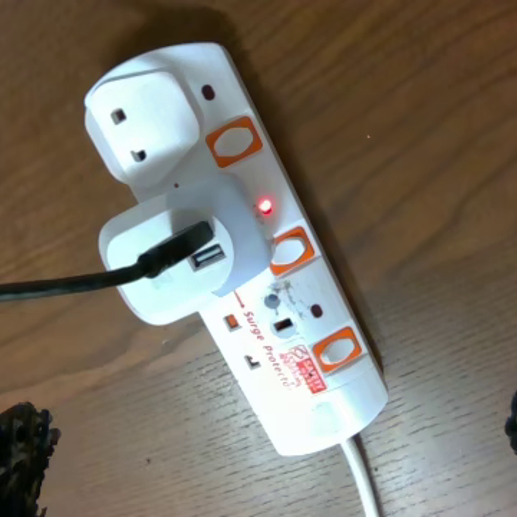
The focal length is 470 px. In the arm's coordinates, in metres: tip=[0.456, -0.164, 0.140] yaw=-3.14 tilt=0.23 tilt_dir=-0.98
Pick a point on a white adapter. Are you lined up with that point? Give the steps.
White adapter: at (173, 122)
Going straight down, the gripper lands at: (296, 269)
Offset right in the picture ≈ -0.053 m
Offset up in the picture ≈ 0.065 m
Picture right, in the arm's axes = (cos(yaw), sin(yaw)) = (cos(-3.14), sin(-3.14)) = (-1.000, -0.002)
Picture up, in the arm's axes = (-sin(yaw), cos(yaw)) = (0.002, -1.000)
Move = offset right · picture right + offset up · picture up = -0.053 · (-1.000, -0.002) + 0.065 · (0.002, -1.000) = (0.053, -0.065) m
Target = tip + move = (0.456, -0.164) + (0.053, -0.065) = (0.509, -0.229) m
Length of the move = √(0.053² + (-0.065)²) = 0.084 m
Lined up (within 0.02 m)? 0.084 ≥ 0.02, so no
